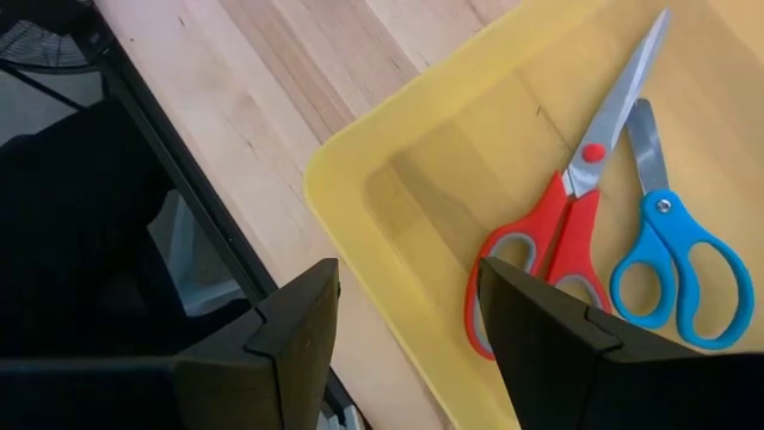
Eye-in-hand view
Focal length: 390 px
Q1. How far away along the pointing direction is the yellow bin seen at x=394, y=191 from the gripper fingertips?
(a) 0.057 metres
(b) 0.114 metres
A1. b

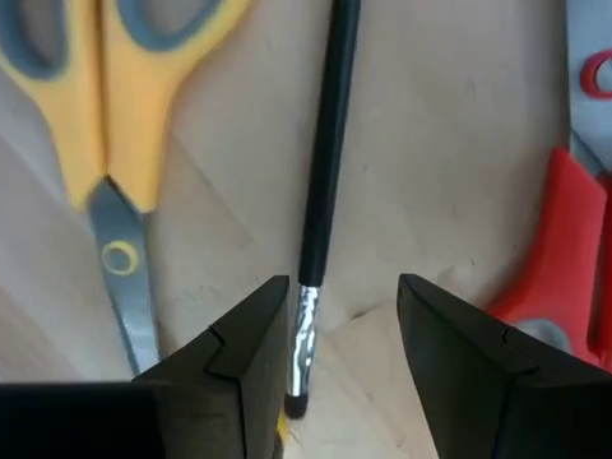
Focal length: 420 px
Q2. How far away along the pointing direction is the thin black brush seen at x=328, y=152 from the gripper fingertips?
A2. 0.014 metres

